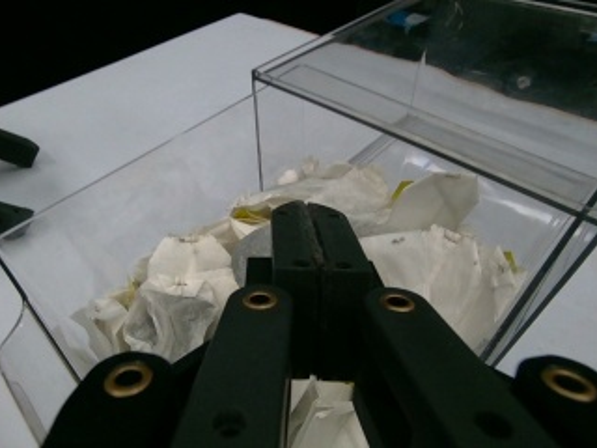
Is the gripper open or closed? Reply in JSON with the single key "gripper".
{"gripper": "closed"}
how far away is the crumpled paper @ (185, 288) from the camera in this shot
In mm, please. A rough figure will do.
Roughly 167 millimeters.
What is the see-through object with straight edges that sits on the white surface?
It is a clear plastic container.
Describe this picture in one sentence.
A black robotic gripper reaches over a clear plastic container holding crumpled, off-white papery items on a white table.
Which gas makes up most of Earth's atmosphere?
Nitrogen makes up most of Earth's atmosphere.
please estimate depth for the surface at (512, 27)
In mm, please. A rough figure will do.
Depth: 278 millimeters.
